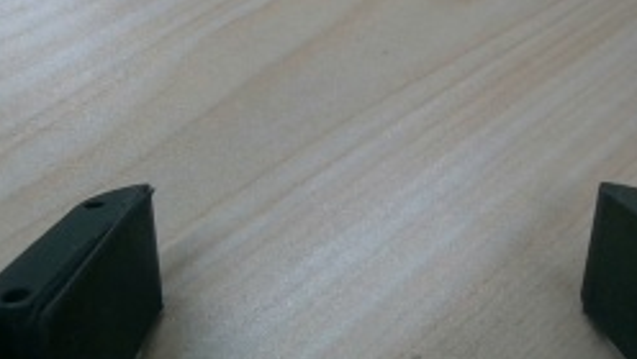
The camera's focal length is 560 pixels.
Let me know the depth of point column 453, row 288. Around 10.6 cm
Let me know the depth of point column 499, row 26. Around 13.9 cm
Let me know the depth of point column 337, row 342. Around 10.2 cm
